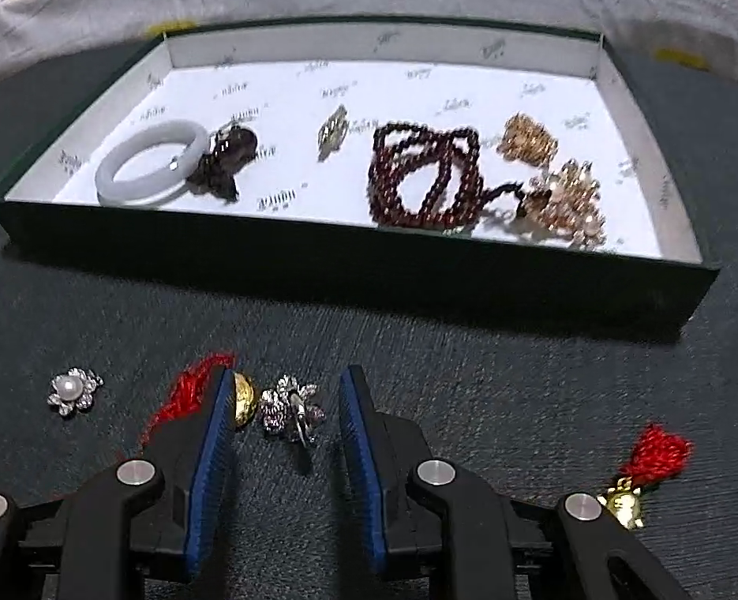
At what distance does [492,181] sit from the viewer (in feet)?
0.739

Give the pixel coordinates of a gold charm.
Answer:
(241, 399)

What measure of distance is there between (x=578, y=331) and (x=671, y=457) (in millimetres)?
61

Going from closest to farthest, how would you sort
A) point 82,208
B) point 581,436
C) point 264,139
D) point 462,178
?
1. point 581,436
2. point 82,208
3. point 462,178
4. point 264,139

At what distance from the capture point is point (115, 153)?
0.247 meters

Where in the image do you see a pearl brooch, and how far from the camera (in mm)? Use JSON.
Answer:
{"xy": [76, 389], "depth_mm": 156}

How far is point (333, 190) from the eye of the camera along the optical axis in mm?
226

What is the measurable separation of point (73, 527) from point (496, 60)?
336 mm

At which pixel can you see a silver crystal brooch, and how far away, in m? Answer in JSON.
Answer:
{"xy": [293, 411], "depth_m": 0.148}

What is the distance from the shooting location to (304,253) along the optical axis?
0.172m

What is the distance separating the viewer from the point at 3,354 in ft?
0.563

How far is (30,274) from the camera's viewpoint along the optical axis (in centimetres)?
20.3

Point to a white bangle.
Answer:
[151, 163]

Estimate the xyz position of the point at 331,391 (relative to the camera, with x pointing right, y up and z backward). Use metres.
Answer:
(-0.012, -0.031, -0.162)

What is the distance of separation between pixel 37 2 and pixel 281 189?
612mm

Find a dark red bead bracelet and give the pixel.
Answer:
(423, 178)

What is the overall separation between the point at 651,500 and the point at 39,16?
2.655 ft

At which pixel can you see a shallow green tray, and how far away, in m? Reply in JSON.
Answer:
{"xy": [352, 249], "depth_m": 0.165}

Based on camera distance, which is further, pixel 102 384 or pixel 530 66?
pixel 530 66

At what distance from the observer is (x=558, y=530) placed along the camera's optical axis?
0.240 feet

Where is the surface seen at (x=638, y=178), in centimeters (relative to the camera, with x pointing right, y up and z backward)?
(14.3, 5.8, -22.1)

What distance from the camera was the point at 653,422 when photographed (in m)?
0.146

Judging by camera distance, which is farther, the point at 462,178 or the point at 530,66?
the point at 530,66
